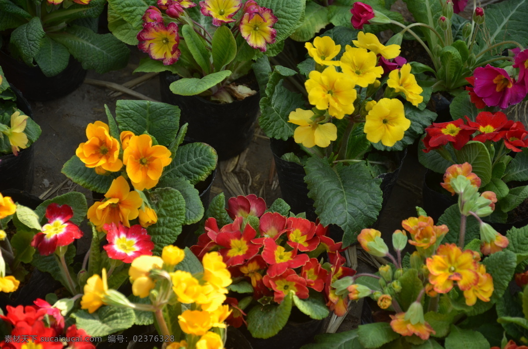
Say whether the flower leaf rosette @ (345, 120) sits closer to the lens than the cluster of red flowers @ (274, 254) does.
No
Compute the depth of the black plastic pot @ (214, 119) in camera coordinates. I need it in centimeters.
~86.1 cm
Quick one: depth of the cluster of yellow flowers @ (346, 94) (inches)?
~26.9 in
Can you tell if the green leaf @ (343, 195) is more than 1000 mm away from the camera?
No
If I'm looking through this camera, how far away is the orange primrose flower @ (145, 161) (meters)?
~0.679 m
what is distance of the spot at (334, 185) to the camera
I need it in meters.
~0.760 m
